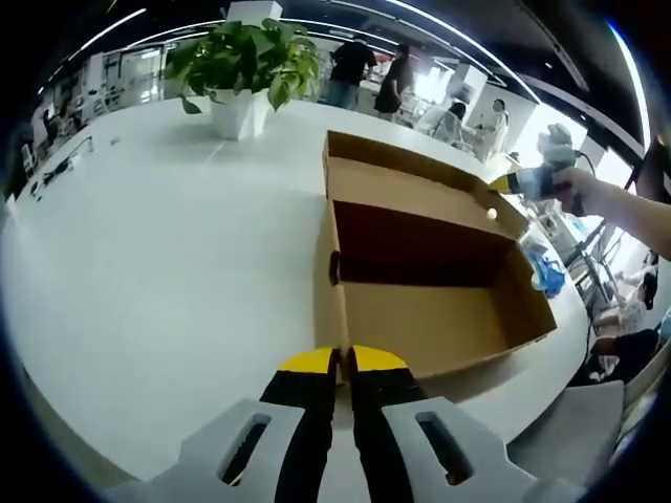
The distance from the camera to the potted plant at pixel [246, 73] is 290 mm.
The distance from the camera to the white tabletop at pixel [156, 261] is 192 mm.
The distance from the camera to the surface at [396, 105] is 2247 mm.
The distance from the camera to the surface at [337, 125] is 658 mm.
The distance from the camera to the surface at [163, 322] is 155 mm.
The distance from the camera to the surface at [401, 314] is 230 mm.
